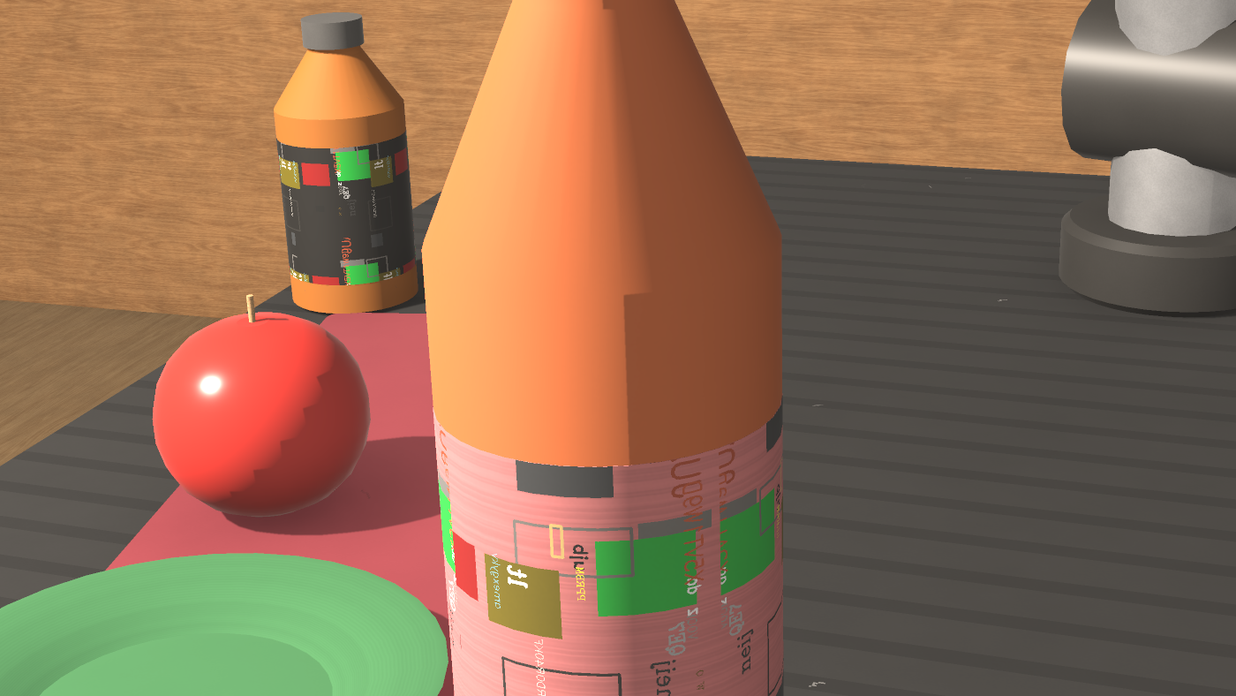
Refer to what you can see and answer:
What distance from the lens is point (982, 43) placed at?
310.2 centimetres

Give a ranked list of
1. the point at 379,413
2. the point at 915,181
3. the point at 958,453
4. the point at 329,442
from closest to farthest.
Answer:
1. the point at 329,442
2. the point at 958,453
3. the point at 379,413
4. the point at 915,181

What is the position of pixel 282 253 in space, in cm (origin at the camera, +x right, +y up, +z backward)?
(-67.7, 19.1, -368.1)

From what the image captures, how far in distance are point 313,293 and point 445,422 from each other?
551mm

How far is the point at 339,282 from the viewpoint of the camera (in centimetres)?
91.3

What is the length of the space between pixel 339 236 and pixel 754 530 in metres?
0.55

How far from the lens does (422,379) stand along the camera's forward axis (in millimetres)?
829

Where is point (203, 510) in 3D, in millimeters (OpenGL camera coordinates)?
(-160, -63, -706)

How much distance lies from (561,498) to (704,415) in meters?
0.03

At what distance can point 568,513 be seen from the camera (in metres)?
0.37

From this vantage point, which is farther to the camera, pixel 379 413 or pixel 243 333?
pixel 379 413

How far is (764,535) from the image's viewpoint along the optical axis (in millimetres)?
389

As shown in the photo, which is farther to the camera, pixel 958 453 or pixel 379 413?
pixel 379 413

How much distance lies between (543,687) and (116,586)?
0.920 feet

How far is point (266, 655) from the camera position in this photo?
59.0 centimetres

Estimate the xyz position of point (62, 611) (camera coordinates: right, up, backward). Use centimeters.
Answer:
(-18.4, -8.7, -60.5)

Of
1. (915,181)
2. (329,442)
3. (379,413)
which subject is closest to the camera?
(329,442)

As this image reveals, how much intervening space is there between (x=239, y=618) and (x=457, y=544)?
0.24 meters

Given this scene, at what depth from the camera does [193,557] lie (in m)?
0.63

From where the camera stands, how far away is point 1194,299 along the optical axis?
2.857 ft

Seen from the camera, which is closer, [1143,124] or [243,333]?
[243,333]

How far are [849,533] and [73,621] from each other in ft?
0.90

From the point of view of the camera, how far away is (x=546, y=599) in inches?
14.84
